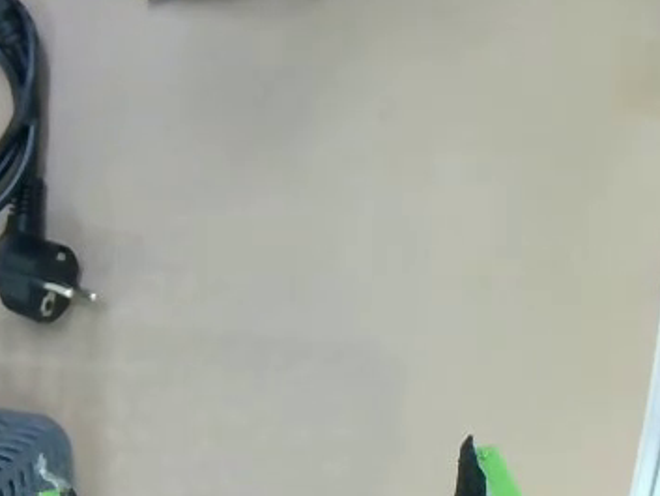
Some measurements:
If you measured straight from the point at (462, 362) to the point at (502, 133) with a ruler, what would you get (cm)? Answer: 11.3
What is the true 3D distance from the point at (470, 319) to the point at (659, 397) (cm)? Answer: 26.2
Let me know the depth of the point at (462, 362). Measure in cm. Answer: 32.5
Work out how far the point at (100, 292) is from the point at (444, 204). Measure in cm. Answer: 17.1
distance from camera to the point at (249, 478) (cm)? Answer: 32.1
